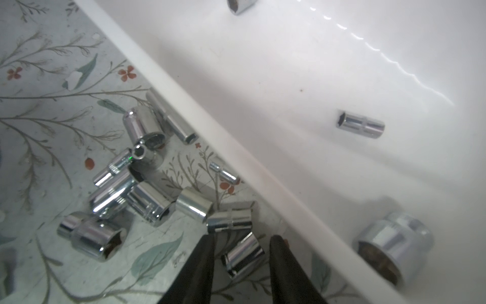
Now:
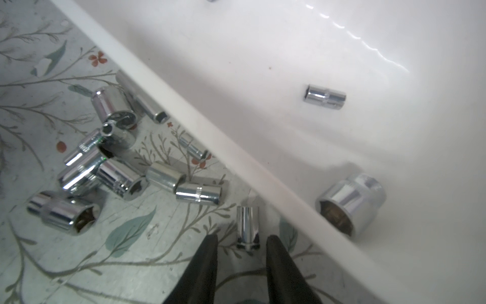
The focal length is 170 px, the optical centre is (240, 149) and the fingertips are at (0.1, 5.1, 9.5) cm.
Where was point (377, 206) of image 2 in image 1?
[425, 252]
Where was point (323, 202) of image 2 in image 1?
[362, 243]
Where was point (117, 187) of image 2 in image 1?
[148, 213]
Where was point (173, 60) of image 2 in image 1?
[203, 78]
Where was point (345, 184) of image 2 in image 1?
[386, 225]
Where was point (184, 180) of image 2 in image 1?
[213, 208]
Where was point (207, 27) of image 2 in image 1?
[237, 43]
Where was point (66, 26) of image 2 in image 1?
[97, 40]
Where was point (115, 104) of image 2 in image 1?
[146, 125]
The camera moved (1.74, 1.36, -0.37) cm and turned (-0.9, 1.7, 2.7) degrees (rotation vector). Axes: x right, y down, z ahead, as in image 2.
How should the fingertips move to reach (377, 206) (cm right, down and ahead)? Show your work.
Match in image 1: (425, 252)
Lens distortion: small
Corrected for the turn = (425, 252) rotated by (0.9, -1.7, -2.7) degrees = (417, 237)
Parallax in x = 417 - 377 = 40 px
Pixels from centre = 417 - 240 = 177 px
Depth = (focal length * move right - pixels from centre * move ahead) / parallax = (170 * 1.74 - 177 * (-0.37)) / 40 = (295.8 - (-65.49)) / 40 = 361.29 / 40 = 9.0 cm
Right of the camera = (x - centre x) * depth / focal length = (377 - 240) * 9.0 / 170 = 7.3 cm
Down from the camera = (y - centre y) * depth / focal length = (206 - 149) * 9.0 / 170 = 3.0 cm
From the fingertips = (right, down, depth) - fingertips = (7.3, 3.0, 9.0) - (0.1, 5.1, 9.5) = (7.2, -2.1, -0.5) cm
Between the fingers? no
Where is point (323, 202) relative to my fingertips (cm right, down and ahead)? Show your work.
Match in image 1: (362, 243)
Lens distortion: small
Corrected for the turn = (362, 243) rotated by (0.9, -1.7, -2.7) degrees = (358, 232)
Parallax in x = 358 - 323 = 35 px
Pixels from centre = 358 - 240 = 118 px
Depth = (focal length * move right - pixels from centre * move ahead) / parallax = (170 * 1.74 - 118 * (-0.37)) / 35 = (295.8 - (-43.66)) / 35 = 339.46 / 35 = 9.7 cm
Right of the camera: about 4.7 cm
Down from the camera: about 2.8 cm
From the fingertips = (right, down, depth) - fingertips = (4.7, 2.8, 9.7) - (0.1, 5.1, 9.5) = (4.6, -2.3, 0.2) cm
Between the fingers? no
